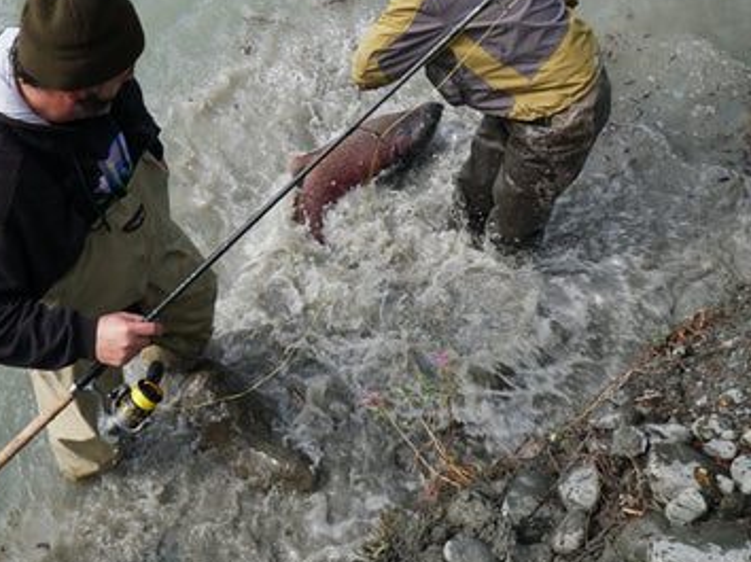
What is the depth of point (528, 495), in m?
3.591
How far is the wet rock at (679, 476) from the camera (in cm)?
334.0
